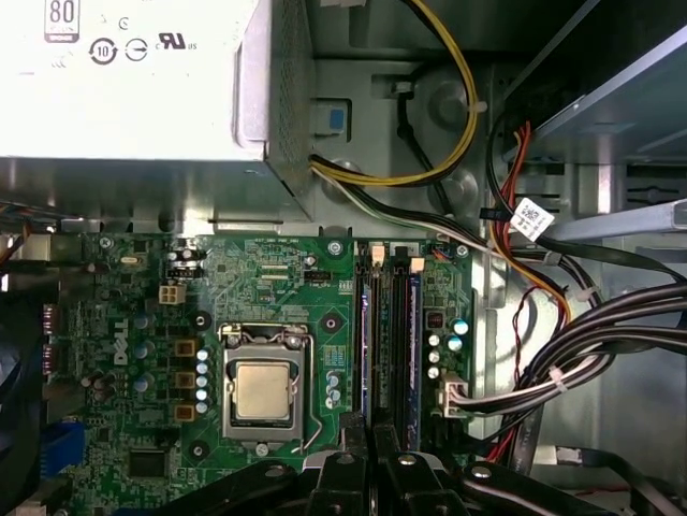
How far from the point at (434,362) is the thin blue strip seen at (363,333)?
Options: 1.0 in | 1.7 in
1.7 in
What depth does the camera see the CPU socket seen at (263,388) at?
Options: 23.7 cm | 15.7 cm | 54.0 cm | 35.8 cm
23.7 cm
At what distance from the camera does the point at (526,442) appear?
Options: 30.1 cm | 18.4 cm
18.4 cm
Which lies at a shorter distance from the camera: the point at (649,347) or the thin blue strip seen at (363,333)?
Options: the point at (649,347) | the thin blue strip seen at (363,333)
the point at (649,347)
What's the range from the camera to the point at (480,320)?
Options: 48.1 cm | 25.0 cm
25.0 cm
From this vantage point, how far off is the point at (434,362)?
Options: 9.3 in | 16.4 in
9.3 in
